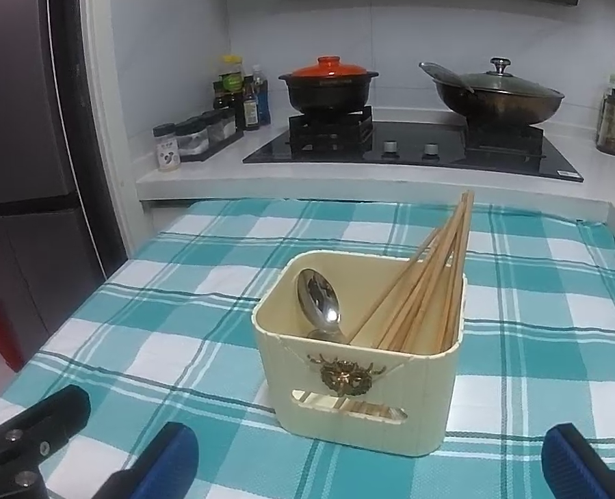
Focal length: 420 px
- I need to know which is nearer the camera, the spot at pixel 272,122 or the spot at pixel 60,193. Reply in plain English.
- Out of the spot at pixel 272,122 and the spot at pixel 60,193, closest to the camera is the spot at pixel 60,193.
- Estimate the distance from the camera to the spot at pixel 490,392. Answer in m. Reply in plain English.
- The estimated depth of the spot at pixel 490,392 from the camera is 0.374 meters.
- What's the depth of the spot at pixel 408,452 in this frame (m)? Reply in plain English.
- The distance from the camera to the spot at pixel 408,452 comes out to 0.321 meters.
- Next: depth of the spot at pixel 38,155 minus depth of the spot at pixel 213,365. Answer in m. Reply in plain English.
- The front-to-back separation from the spot at pixel 213,365 back to the spot at pixel 38,155 is 0.478 meters.
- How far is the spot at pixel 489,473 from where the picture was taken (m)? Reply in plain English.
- The camera sees the spot at pixel 489,473 at a depth of 0.294 meters.
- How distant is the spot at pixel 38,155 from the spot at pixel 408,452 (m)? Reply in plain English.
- The vector from the spot at pixel 408,452 to the spot at pixel 38,155 has a length of 1.103 meters.
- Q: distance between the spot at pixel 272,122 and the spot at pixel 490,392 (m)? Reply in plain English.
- Taking depth into account, the spot at pixel 272,122 and the spot at pixel 490,392 are 1.181 meters apart.
